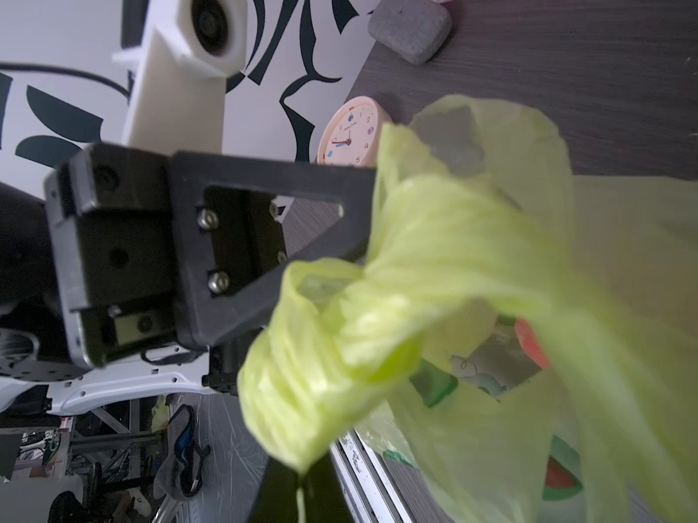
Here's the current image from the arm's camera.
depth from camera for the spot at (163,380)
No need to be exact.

approx. 31 cm

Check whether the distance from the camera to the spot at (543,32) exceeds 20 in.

no

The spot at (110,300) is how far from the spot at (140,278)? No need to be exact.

approx. 1 cm

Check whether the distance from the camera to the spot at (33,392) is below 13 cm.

no

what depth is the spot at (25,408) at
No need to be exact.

approx. 27 cm

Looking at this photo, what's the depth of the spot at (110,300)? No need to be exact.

approx. 8 cm

